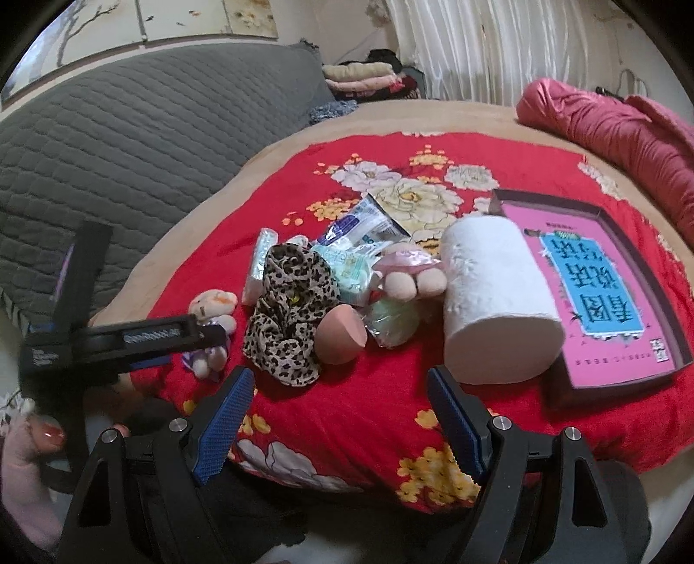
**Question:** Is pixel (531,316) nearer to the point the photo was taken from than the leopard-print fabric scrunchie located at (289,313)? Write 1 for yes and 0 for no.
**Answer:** 1

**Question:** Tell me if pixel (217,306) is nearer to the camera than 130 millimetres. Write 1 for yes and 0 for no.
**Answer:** 0

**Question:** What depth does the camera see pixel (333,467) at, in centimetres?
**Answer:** 18.8 centimetres

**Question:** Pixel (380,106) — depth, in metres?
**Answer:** 1.259 metres

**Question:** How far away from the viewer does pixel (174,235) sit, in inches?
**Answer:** 20.1 inches

